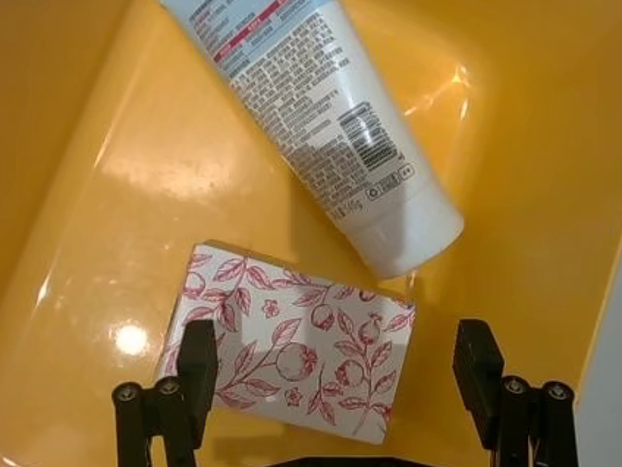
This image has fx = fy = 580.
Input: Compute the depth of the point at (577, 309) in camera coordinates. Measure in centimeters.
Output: The point at (577, 309) sits about 19 cm away.
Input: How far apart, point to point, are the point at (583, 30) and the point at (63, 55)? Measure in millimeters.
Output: It's about 204 mm.
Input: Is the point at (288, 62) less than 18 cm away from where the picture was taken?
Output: no
